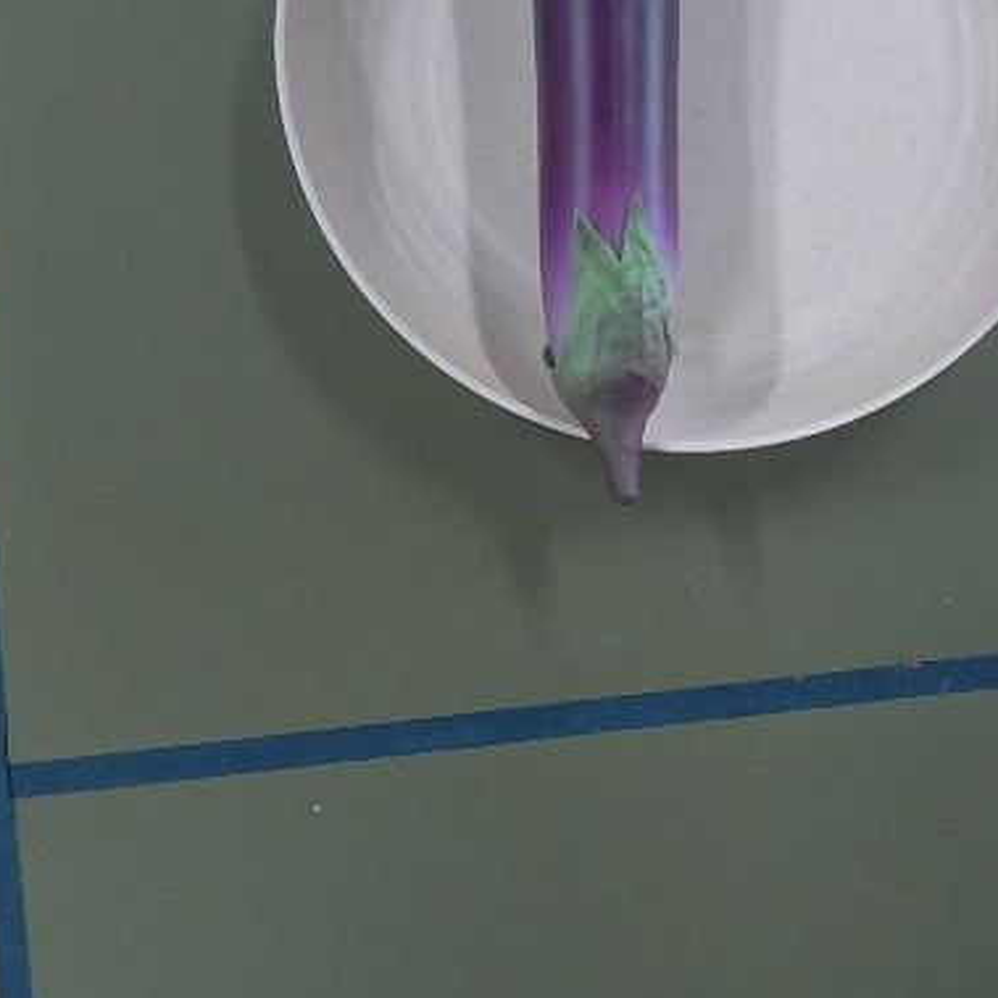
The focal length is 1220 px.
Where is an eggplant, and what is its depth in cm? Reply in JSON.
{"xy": [601, 67], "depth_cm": 32.5}
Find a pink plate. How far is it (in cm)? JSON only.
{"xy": [893, 122], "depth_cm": 36.0}
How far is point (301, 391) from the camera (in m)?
0.361
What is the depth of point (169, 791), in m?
0.358
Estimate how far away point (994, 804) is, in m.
0.357
